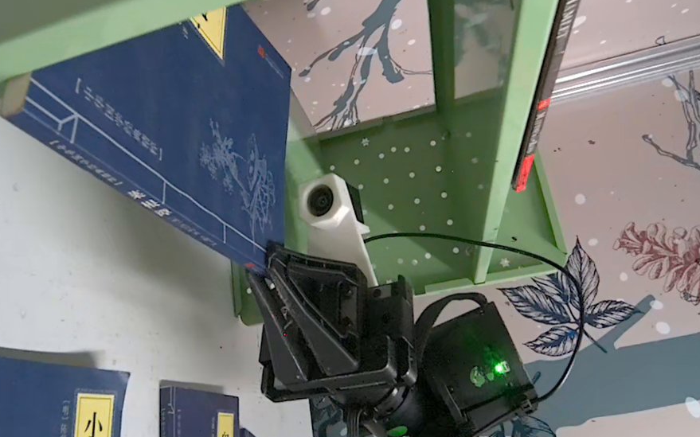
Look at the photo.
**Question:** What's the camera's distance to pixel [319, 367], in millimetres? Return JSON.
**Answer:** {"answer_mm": 316}

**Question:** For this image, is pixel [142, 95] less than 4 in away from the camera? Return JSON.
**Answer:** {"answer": false}

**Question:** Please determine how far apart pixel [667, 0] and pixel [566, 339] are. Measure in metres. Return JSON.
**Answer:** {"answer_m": 0.495}

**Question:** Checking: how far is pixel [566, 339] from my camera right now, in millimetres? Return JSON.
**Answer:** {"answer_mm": 863}

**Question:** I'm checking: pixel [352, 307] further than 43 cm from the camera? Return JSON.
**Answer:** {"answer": false}

